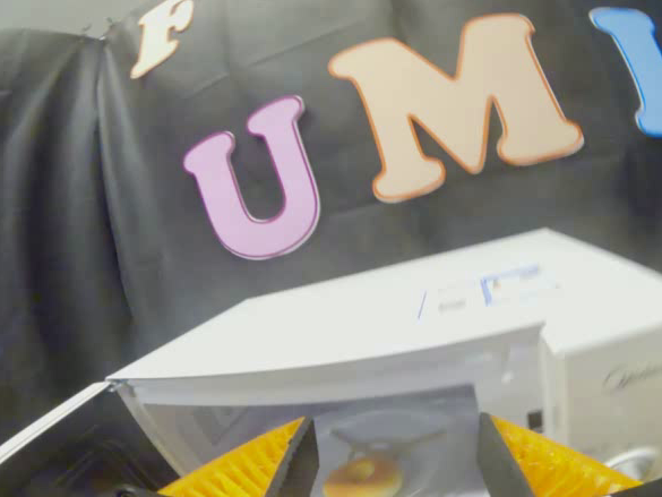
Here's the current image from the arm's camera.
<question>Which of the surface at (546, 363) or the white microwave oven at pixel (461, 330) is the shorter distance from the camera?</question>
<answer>surface at (546, 363)</answer>
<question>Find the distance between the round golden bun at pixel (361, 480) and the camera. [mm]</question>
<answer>277</answer>
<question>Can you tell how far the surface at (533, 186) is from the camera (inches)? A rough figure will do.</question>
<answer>20</answer>
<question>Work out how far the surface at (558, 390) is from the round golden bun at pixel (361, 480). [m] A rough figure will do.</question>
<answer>0.25</answer>
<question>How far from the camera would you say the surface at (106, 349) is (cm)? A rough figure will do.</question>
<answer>79</answer>
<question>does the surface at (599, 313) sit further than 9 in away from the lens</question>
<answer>Nope.</answer>
